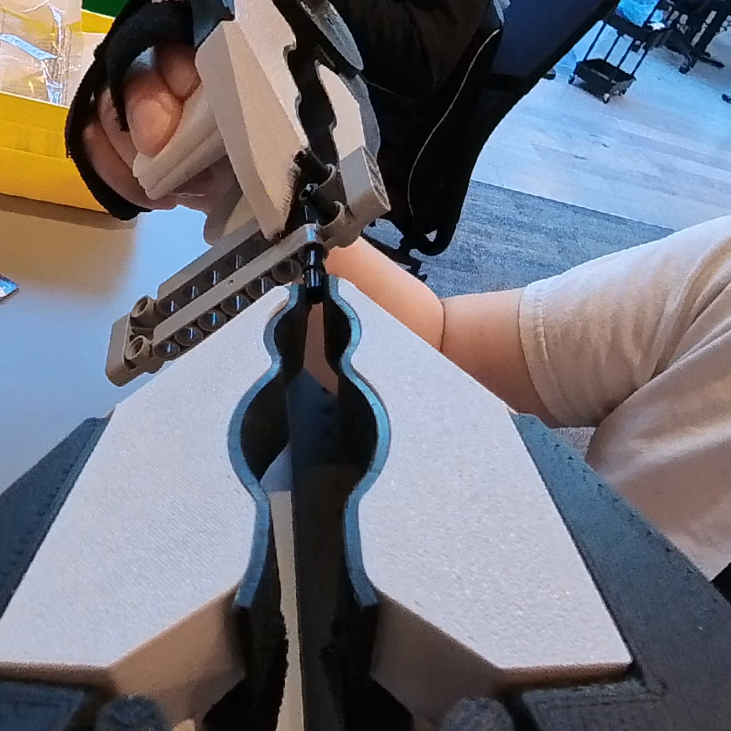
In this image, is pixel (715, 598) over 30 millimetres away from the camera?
Yes
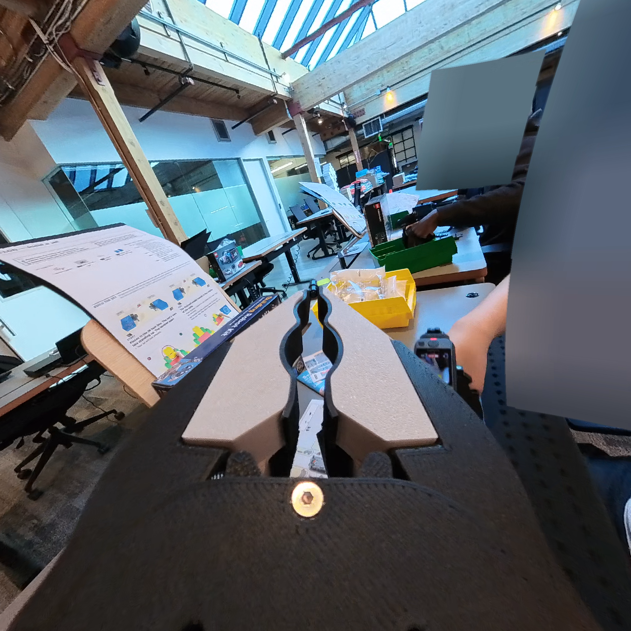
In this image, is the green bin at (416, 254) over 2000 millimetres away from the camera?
No
